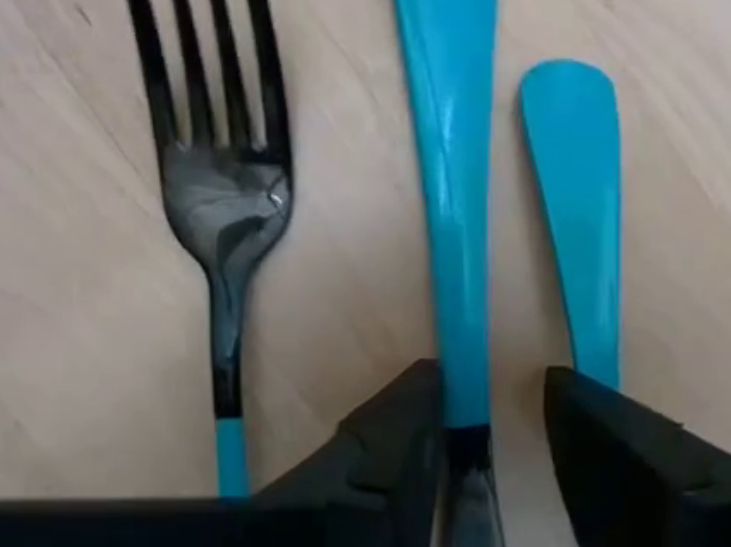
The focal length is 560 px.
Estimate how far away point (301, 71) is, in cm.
11.2
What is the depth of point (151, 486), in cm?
10.8
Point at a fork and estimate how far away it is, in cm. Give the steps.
Position in the image: (227, 186)
Edges: (178, 237), (289, 217)
Apparent span = √((289 - 178)² + (237 - 217)²) = 113 px
Actual span ≈ 2.1 cm
Depth = focal length · actual span / apparent span = 560 · 2.1 / 113 = 10.4 cm
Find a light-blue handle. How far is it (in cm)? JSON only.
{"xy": [567, 91], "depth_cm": 11.0}
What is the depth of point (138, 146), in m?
0.11
